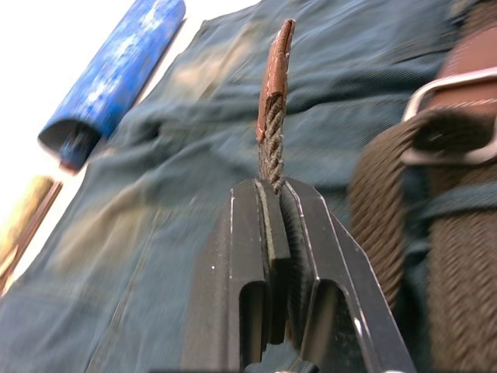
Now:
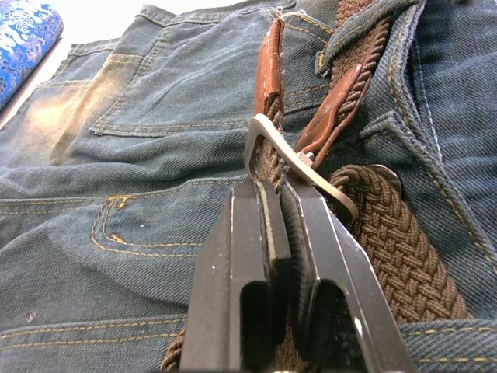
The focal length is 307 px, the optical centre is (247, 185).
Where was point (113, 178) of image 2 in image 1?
[253, 109]
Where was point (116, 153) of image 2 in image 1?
[253, 94]
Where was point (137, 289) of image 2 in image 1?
hidden
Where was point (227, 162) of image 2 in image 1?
[343, 93]
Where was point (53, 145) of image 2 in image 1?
[199, 94]
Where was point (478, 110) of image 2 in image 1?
out of view
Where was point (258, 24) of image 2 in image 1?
out of view
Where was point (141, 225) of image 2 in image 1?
hidden
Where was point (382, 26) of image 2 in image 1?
out of view
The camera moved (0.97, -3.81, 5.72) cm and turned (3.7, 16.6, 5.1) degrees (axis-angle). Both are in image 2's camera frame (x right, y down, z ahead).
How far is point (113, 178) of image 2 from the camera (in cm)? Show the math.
In image 1: (253, 109)
Lens distortion: small
Corrected for the turn = (253, 109) rotated by (-3.7, -16.6, -5.1) degrees = (156, 131)
Parallax in y = 131 - 178 = -47 px
Pixels from centre = 131 - 185 = -54 px
Depth = (focal length * move down - pixels from centre * move ahead) / parallax = (307 * (-3.81) - (-54) * 5.72) / (-47) = (-1169.67 - (-308.88)) / (-47) = -860.79 / (-47) = 18.3 cm
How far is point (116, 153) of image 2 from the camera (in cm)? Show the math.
In image 1: (253, 94)
Lens distortion: small
Corrected for the turn = (253, 94) rotated by (-3.7, -16.6, -5.1) degrees = (155, 116)
Parallax in x = 155 - 116 = 39 px
Pixels from centre = 155 - 247 = -92 px
Depth = (focal length * move right - pixels from centre * move ahead) / parallax = (307 * 0.97 - (-92) * 5.72) / 39 = (297.79 - (-526.24)) / 39 = 824.03 / 39 = 21.1 cm
